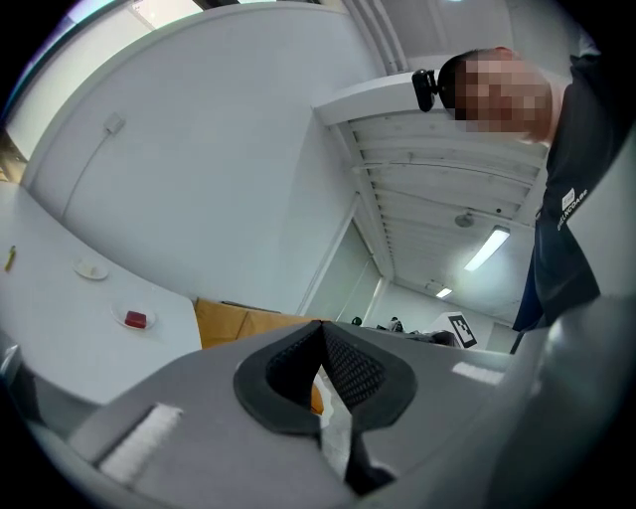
Between the spot at (198, 318) and the spot at (185, 201), which is nearer the lens? Use a full sentence.
Measured from the camera, the closer of the spot at (185, 201) and the spot at (198, 318) is the spot at (185, 201).
Measure the straight-line distance from the spot at (229, 231) to the spot at (286, 172). Reply in plain English.
Straight-line distance, the spot at (229, 231) to the spot at (286, 172): 22.1 inches.
how far away is the spot at (229, 231) from the camera in this shot
Use a full sentence.
The camera sees the spot at (229, 231) at a depth of 31.5 inches.
What's the camera's distance to the spot at (333, 146)? Use a full sentence.
The image puts the spot at (333, 146) at a depth of 48.8 inches.
What's the z-distance of the spot at (189, 248) from the camera? Use a full sentence.
The camera is separated from the spot at (189, 248) by 25.5 inches.
